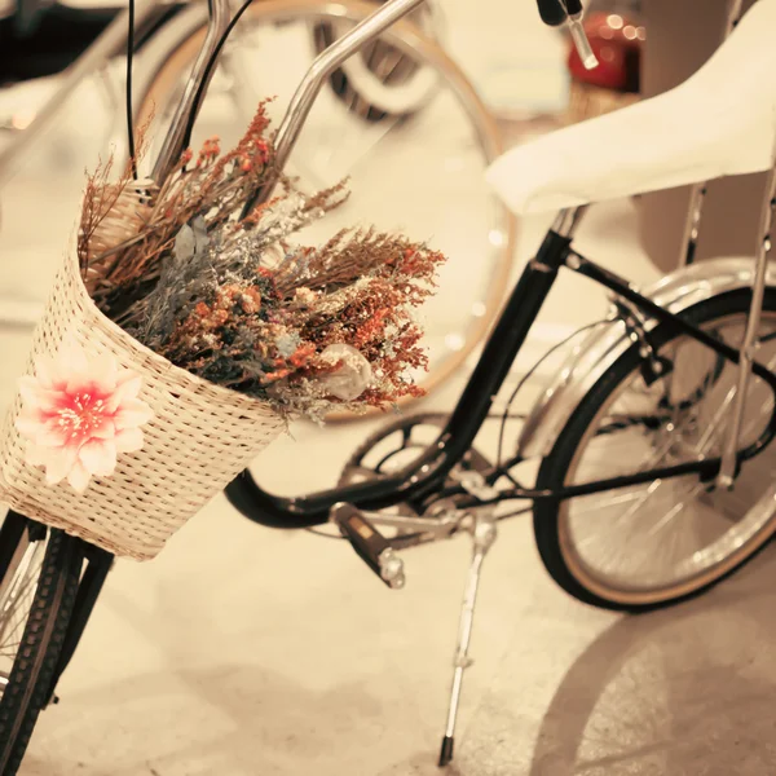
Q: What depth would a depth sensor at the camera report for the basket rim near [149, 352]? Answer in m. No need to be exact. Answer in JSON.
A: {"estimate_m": 1.2}
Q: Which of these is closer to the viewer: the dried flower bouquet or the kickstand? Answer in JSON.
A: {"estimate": "dried flower bouquet"}
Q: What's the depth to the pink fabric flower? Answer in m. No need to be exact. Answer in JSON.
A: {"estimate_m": 1.2}
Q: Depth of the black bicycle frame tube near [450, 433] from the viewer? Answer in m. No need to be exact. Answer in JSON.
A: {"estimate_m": 1.7}
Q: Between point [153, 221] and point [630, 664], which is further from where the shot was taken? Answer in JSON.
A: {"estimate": "point [630, 664]"}
